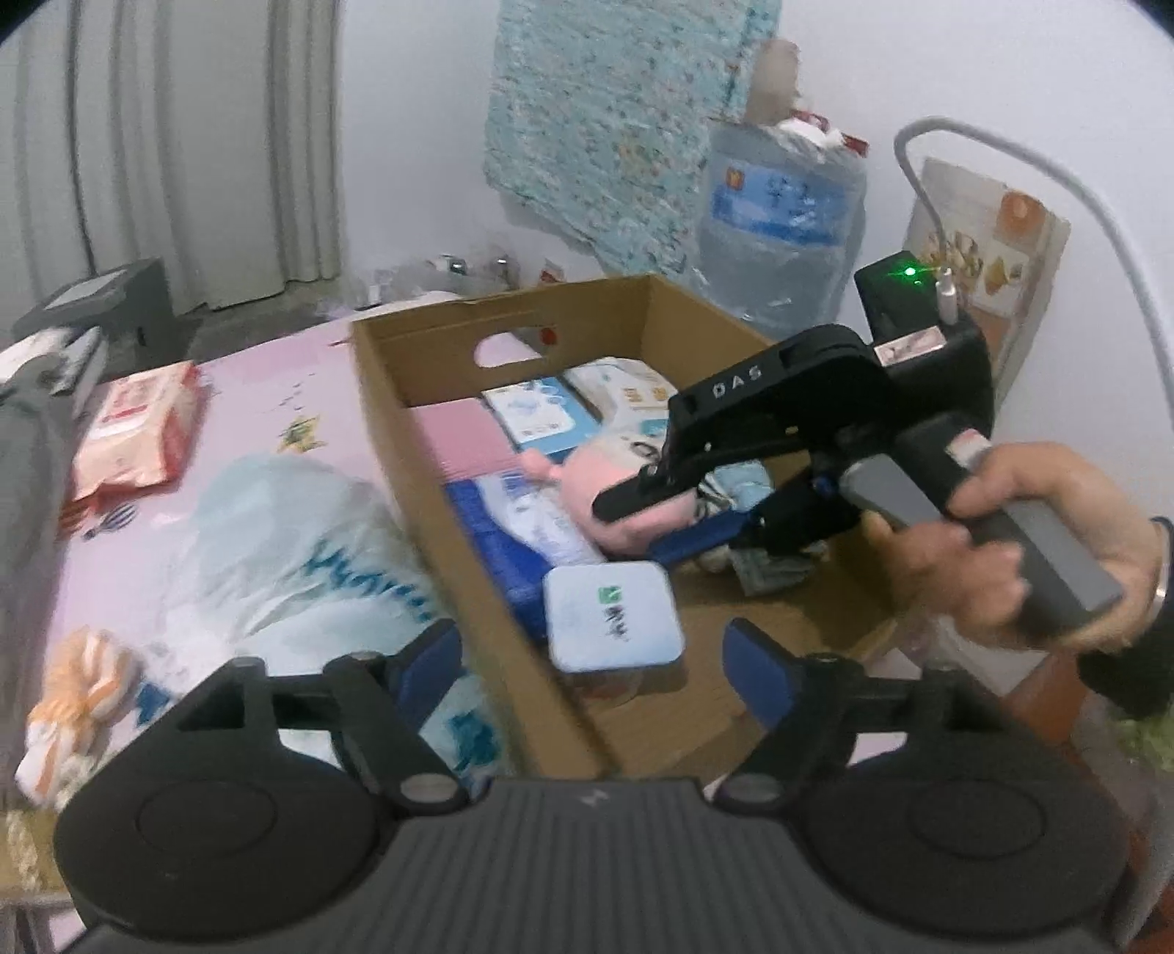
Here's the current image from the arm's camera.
Left or right: which way does the cardboard box seen at (x=412, y=470) travel to reach the cup in this shot?

right

In this gripper camera view, is the cup narrow enough to fit between fingers that open to 0.03 meters? Answer yes or no.

No

Which direction on screen, down or up, brings the cardboard box seen at (x=412, y=470) to the cup?

down

